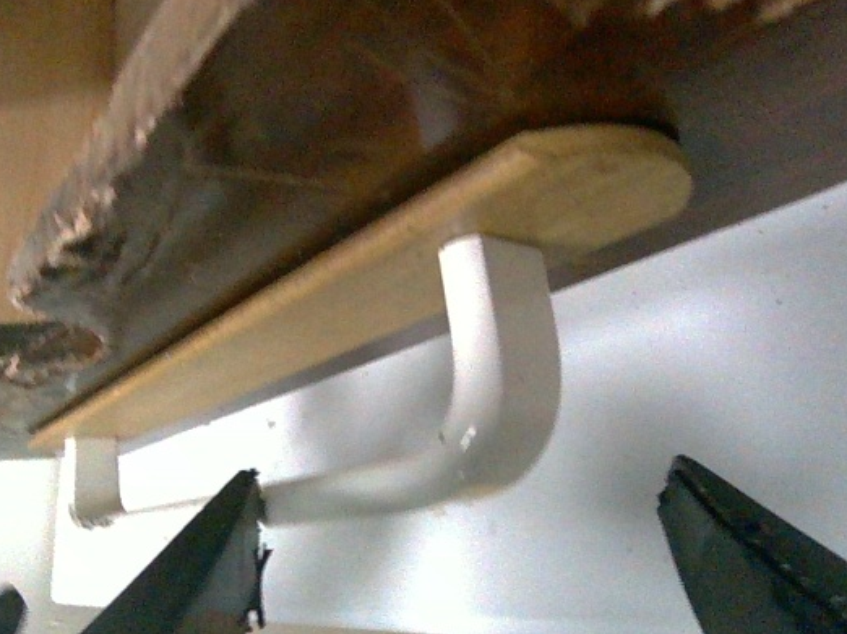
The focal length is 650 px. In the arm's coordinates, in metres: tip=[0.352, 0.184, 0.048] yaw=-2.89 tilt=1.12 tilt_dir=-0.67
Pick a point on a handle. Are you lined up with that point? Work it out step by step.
Handle: at (500, 375)
Going straight down, the gripper lands at: (430, 476)
Gap right in the picture ≈ 0.029 m
Gap up in the picture ≈ 0.009 m
Picture right, in the arm's axes = (cos(yaw), sin(yaw)) = (cos(-2.89), sin(-2.89)) = (-0.969, -0.249)
Picture up, in the arm's axes = (-sin(yaw), cos(yaw)) = (0.249, -0.969)
Move = gap right × picture right + gap up × picture up = 0.029 × (-0.969, -0.249) + 0.009 × (0.249, -0.969) = (-0.026, -0.016) m
Goal = tip + move = (0.352, 0.184) + (-0.026, -0.016) = (0.326, 0.168) m
Length of the move = √((-0.026)² + (-0.016)²) = 0.031 m
Lined up (within 0.02 m)? 0.031 ≥ 0.02, so no
